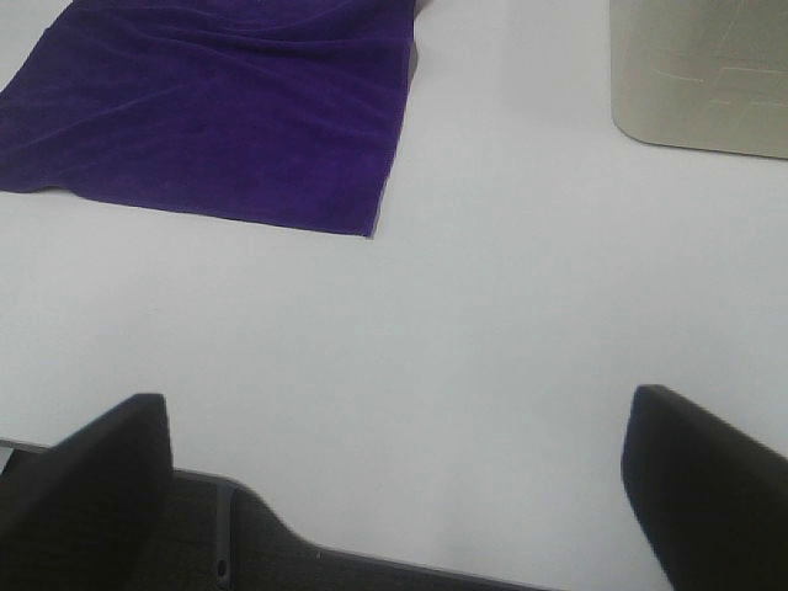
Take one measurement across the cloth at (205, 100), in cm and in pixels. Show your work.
Physical size ≈ 32.5 cm
Opposite edges: (10, 83), (402, 119)
Size in the image = sqrt((402 - 10)^2 + (119 - 83)^2) = 394 px
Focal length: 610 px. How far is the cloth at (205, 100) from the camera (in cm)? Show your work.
Distance from the camera = focal length * physical size / size in the image = 610 * 32.5 / 394 = 50.3 cm
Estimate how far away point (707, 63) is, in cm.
38.7
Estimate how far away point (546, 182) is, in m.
0.439
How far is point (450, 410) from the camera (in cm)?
34.9
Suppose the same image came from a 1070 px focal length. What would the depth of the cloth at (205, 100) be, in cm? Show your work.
Distance from the camera = focal length * physical size / size in the image = 1070 * 32.5 / 394 = 88.3 cm
